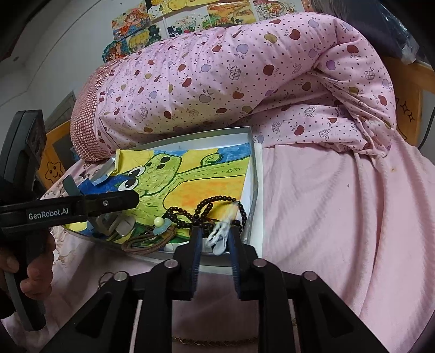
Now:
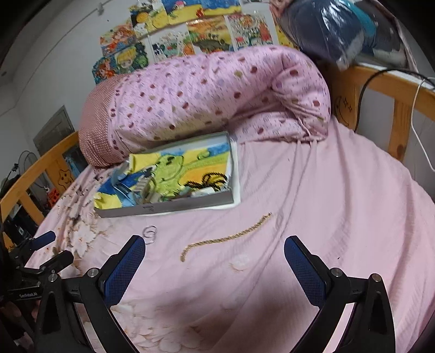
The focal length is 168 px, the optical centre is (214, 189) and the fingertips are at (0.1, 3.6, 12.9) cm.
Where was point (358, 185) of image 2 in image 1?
out of view
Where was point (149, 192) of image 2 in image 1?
[118, 216]
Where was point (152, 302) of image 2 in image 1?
out of view
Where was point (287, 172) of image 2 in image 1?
[350, 214]
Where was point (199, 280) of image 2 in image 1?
out of view
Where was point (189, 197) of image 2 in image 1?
[162, 248]
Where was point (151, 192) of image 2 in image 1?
[120, 215]
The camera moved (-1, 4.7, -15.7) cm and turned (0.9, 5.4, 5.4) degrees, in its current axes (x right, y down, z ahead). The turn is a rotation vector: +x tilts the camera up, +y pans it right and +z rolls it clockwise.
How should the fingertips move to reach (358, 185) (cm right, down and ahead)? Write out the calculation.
In image 1: out of view, so can't triangulate
Depth ≈ 20.0 cm
Right of the camera ≈ 23.7 cm
Down from the camera ≈ -0.7 cm
Offset = (right, down, depth) − fingertips = (23.7, -0.7, 20.0) − (0.1, 3.6, 12.9) = (23.6, -4.3, 7.1) cm
Would the fingertips close on that exact spot? no
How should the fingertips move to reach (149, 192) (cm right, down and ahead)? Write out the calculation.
In image 1: (118, 216)
Lens distortion: too large to triangulate
Depth ≈ 34.2 cm
Right of the camera ≈ -14.0 cm
Down from the camera ≈ 0.7 cm
Offset = (right, down, depth) − fingertips = (-14.0, 0.7, 34.2) − (0.1, 3.6, 12.9) = (-14.1, -2.9, 21.3) cm
Would the fingertips close on that exact spot? no
